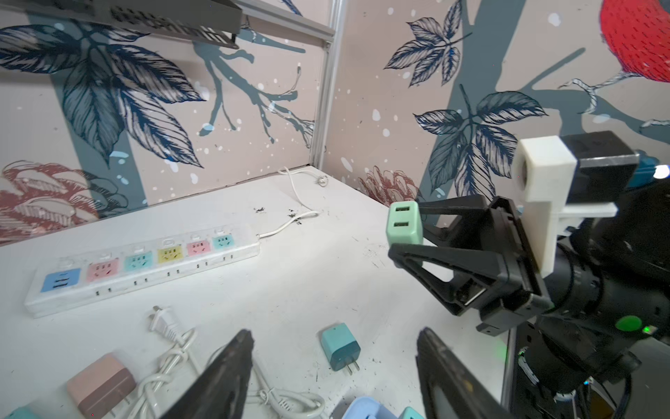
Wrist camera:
Which side of the image is free of the long power strip, left or right? right
Scanning the photo from the right edge inward, does the teal plug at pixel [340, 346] show up earlier than the long power strip? yes
Scanning this photo from bottom to top, which of the long power strip or the teal plug do you reach last? the long power strip
